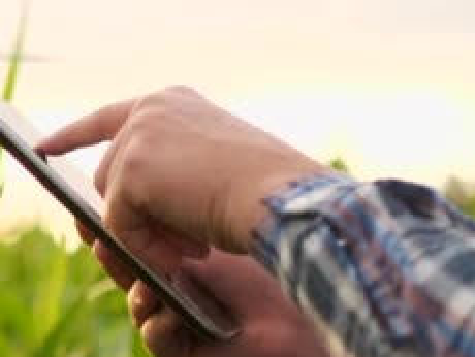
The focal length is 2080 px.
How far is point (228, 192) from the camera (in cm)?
114.5
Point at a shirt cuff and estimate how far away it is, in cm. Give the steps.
Location: (294, 205)
Opposite edges: (252, 250), (341, 174)
Span in the image = sqrt((341 - 252)^2 + (250 - 174)^2) = 117 px
Actual span: about 6.2 cm
Depth = focal length * actual span / span in the image = 2080 * 6.2 / 117 = 110.2 cm
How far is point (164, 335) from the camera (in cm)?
144.5
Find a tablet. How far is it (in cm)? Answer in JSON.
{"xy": [91, 211], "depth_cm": 127.5}
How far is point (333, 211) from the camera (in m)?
1.092
